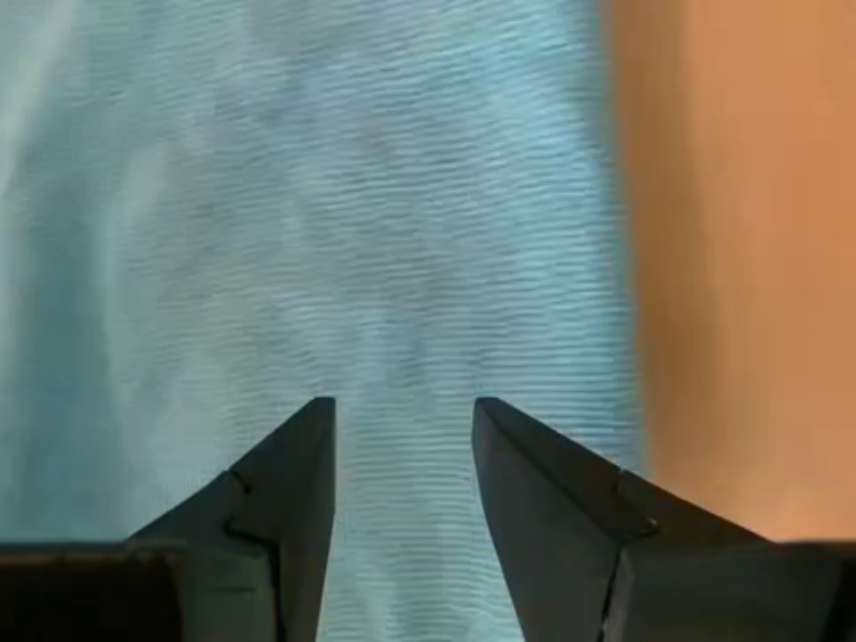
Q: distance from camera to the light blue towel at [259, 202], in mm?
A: 143 mm
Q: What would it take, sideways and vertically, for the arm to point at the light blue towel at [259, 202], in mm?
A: left by 35 mm; up by 35 mm
